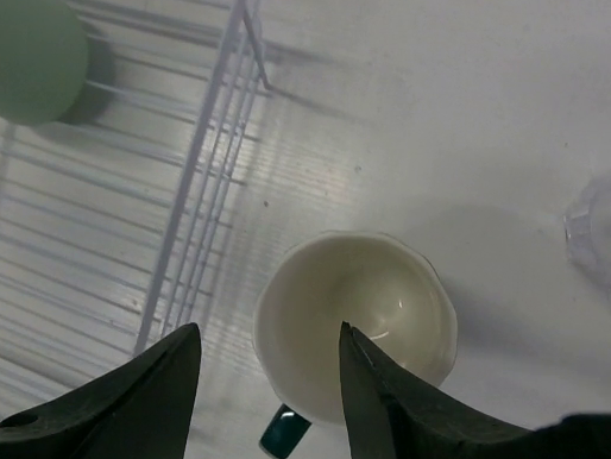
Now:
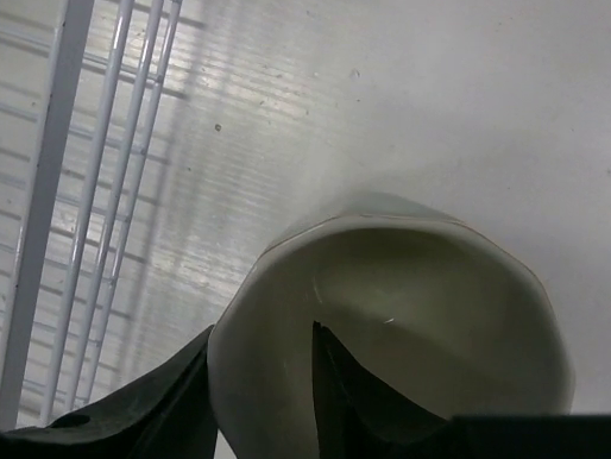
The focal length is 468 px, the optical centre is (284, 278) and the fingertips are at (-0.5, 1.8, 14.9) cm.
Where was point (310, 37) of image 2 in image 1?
[328, 145]
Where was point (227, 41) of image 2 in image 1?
[274, 149]
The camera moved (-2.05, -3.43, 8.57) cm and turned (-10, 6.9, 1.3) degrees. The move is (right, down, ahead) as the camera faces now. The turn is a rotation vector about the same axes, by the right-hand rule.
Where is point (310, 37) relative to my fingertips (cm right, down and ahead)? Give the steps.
Same point in image 1: (328, 145)
Lens distortion: small
Corrected for the turn = (328, 145) rotated by (10, -6.9, -1.3) degrees = (268, 51)
Disparity in x = 268 - 310 = -42 px
Pixels from centre = 268 - 284 = -16 px
Depth = (focal length × move right - pixels from centre × move ahead) / disparity = (468 × (-2.05) - (-16) × 8.57) / (-42) = (-959.4 - (-137.12)) / (-42) = -822.28 / (-42) = 19.6 cm
Right of the camera = (x - centre x) × depth / focal length = (310 - 284) × 19.6 / 468 = 1.1 cm
Down from the camera = (y - centre y) × depth / focal length = (37 - 278) × 19.6 / 468 = -10.1 cm
Offset = (right, down, depth) - fingertips = (1.1, -10.1, 19.6) - (-0.5, 1.8, 14.9) = (1.6, -11.9, 4.7) cm
Would closing now pinch that exact spot? no
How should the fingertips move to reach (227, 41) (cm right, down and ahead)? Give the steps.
Same point in image 1: (274, 149)
Lens distortion: small
Corrected for the turn = (274, 149) rotated by (10, -6.9, -1.3) degrees = (210, 55)
Disparity in x = 210 - 227 = -17 px
Pixels from centre = 210 - 284 = -74 px
Depth = (focal length × move right - pixels from centre × move ahead) / disparity = (468 × (-2.05) - (-74) × 8.57) / (-17) = (-959.4 - (-634.18)) / (-17) = -325.22 / (-17) = 19.1 cm
Right of the camera = (x - centre x) × depth / focal length = (227 - 284) × 19.1 / 468 = -2.3 cm
Down from the camera = (y - centre y) × depth / focal length = (41 - 278) × 19.1 / 468 = -9.7 cm
Offset = (right, down, depth) - fingertips = (-2.3, -9.7, 19.1) - (-0.5, 1.8, 14.9) = (-1.8, -11.5, 4.2) cm
Would closing now pinch that exact spot? no
